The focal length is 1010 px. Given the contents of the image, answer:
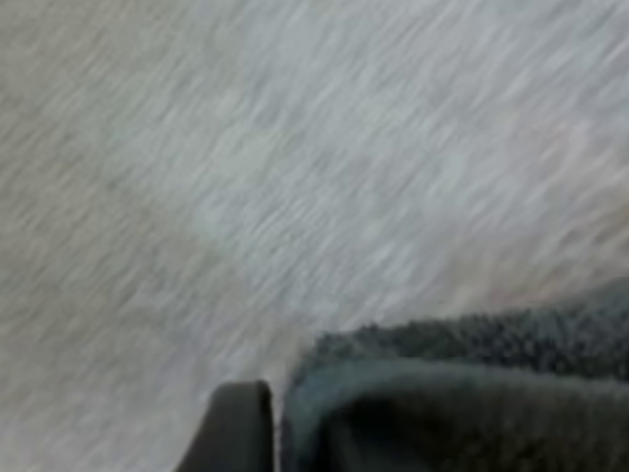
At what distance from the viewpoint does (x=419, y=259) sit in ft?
0.817

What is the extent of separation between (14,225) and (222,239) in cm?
7.2

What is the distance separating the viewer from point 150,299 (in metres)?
0.280

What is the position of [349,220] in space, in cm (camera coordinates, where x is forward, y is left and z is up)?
(25.7, -0.9, 0.4)

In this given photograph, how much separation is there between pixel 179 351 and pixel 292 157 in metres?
0.061

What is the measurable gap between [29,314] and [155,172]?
5.9 centimetres

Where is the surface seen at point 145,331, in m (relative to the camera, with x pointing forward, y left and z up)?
(0.279, 0.047, -0.026)

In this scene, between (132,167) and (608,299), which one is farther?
(132,167)

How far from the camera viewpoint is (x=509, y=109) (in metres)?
0.244

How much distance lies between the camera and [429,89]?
0.826 ft

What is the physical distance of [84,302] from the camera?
289 millimetres

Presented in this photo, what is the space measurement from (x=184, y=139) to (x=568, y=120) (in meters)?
0.102

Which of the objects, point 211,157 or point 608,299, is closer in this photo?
point 608,299

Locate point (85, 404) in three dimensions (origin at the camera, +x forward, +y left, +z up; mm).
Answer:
(285, 65, -48)

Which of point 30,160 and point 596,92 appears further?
point 30,160

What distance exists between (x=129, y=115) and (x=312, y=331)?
0.275 ft

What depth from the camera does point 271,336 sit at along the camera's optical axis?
0.863ft

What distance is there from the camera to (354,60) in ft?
0.854

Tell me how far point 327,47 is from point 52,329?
114 millimetres

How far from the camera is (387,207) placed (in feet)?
0.832

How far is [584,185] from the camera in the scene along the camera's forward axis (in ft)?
0.773
